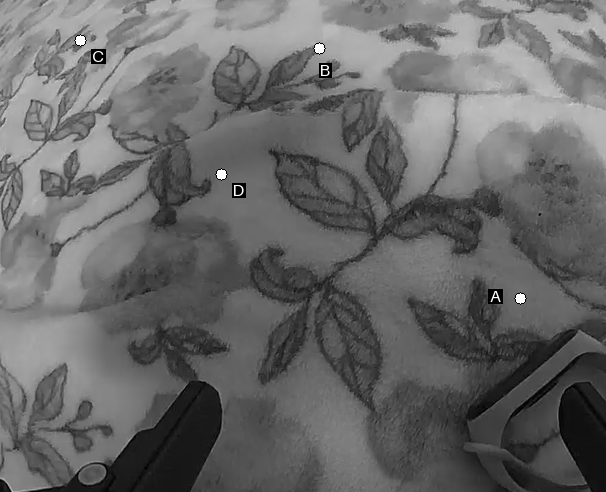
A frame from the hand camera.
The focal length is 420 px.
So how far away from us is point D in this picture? ~0.172 m
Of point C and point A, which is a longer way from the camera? Point C
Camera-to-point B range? ~0.200 m
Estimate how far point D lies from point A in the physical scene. ~0.125 m
